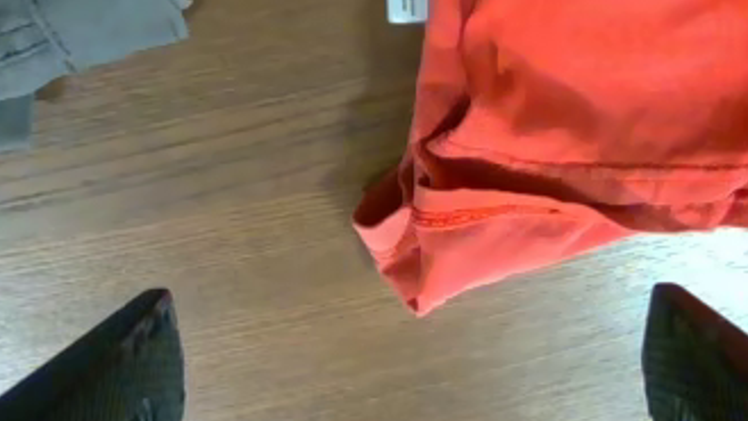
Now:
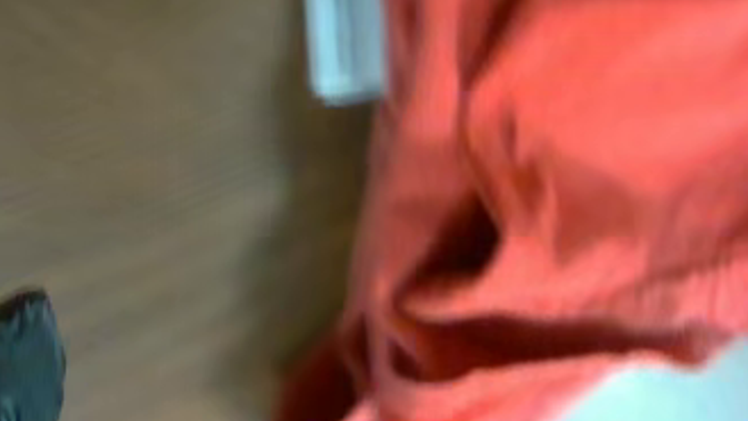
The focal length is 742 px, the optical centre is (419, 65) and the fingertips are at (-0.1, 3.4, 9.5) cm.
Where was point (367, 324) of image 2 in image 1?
[412, 160]
